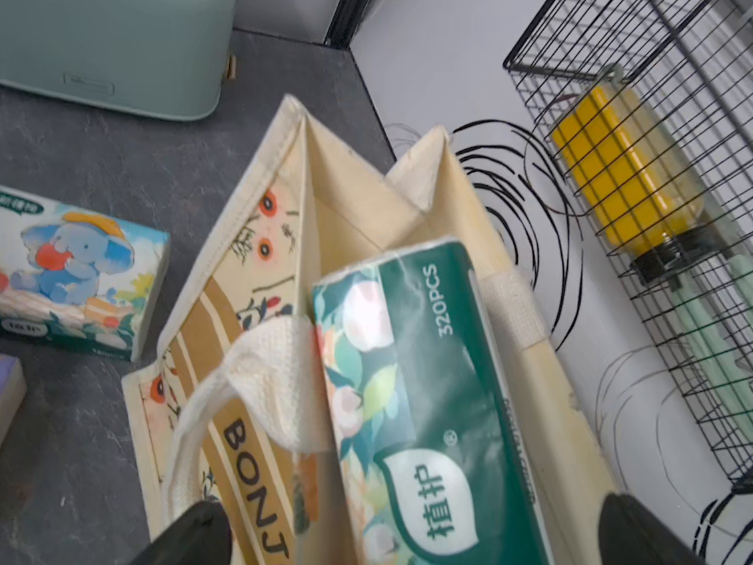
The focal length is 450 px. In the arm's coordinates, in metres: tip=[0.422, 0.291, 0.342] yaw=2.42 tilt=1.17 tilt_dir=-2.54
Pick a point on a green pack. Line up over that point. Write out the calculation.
Green pack: pixel (442, 503)
Where the gripper would land: (325, 547)
Error right in the picture ≈ 0.022 m
Error up in the picture ≈ 0.009 m
Picture right, in the arm's axes = (cos(yaw), sin(yaw)) = (cos(2.42), sin(2.42)) = (-0.751, 0.661)
Picture up, in the arm's axes = (-sin(yaw), cos(yaw)) = (-0.661, -0.751)
Move = error right * picture right + error up * picture up = 0.022 * (-0.751, 0.661) + 0.009 * (-0.661, -0.751) = (-0.022, 0.008) m
New position = tip + move = (0.422, 0.291) + (-0.022, 0.008) = (0.400, 0.299) m
Distance to move = sqrt((-0.022)^2 + 0.008^2) = 0.023 m
Lined up already (within 0.02 m)? 0.023 >= 0.02, so no
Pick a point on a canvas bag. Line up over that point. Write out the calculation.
Canvas bag: pixel (314, 214)
Where the gripper would land: (325, 547)
Error right in the picture ≈ -0.027 m
Error up in the picture ≈ 0.092 m
Picture right, in the arm's axes = (cos(yaw), sin(yaw)) = (cos(2.42), sin(2.42)) = (-0.751, 0.661)
Picture up, in the arm's axes = (-sin(yaw), cos(yaw)) = (-0.661, -0.751)
Move = error right * picture right + error up * picture up = -0.027 * (-0.751, 0.661) + 0.092 * (-0.661, -0.751) = (-0.041, -0.087) m
New position = tip + move = (0.422, 0.291) + (-0.041, -0.087) = (0.381, 0.204) m
Distance to move = sqrt((-0.041)^2 + (-0.087)^2) = 0.096 m
Lined up already (within 0.02 m)? 0.096 >= 0.02, so no
